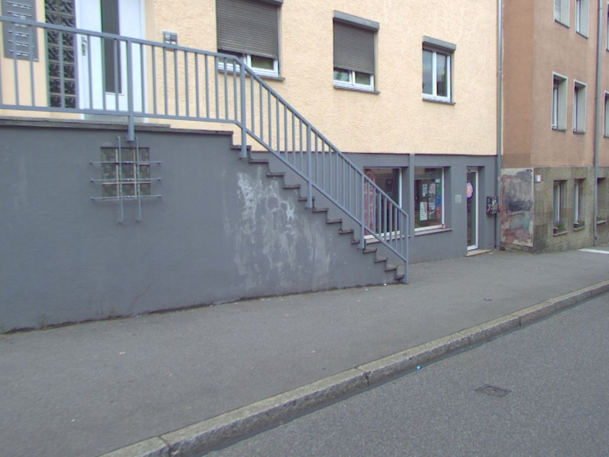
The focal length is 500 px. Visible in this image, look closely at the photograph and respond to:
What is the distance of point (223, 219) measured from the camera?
6352 mm

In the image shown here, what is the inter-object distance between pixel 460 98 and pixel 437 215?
2.84 m

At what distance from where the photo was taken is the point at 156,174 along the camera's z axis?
5.67 meters

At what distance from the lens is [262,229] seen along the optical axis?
6.79m

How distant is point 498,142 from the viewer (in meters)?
13.6

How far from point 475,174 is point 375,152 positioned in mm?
4675

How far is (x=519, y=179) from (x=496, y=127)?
1.50 meters

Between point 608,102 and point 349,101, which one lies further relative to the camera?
point 608,102

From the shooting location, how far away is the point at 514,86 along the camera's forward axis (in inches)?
532

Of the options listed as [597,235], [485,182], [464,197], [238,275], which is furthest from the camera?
[597,235]

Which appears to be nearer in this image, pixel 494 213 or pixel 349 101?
pixel 349 101

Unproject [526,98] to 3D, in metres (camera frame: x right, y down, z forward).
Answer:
(6.28, -3.55, 14.21)

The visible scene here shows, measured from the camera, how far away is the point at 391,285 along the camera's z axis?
835 centimetres

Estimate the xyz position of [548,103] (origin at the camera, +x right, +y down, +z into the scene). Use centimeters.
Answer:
(674, -333, 1393)

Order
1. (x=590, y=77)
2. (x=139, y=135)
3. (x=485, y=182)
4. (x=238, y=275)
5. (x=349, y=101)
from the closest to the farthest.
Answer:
(x=139, y=135) → (x=238, y=275) → (x=349, y=101) → (x=485, y=182) → (x=590, y=77)

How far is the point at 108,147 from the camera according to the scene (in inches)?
208

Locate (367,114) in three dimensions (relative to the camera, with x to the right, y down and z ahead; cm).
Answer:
(126, -221, 998)

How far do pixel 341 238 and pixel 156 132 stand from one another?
11.1 ft

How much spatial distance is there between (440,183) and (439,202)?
452 mm

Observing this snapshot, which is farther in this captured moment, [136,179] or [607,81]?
[607,81]

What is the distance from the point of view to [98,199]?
5.25 meters

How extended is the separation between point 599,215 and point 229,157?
15.8m

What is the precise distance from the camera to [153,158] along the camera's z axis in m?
5.64
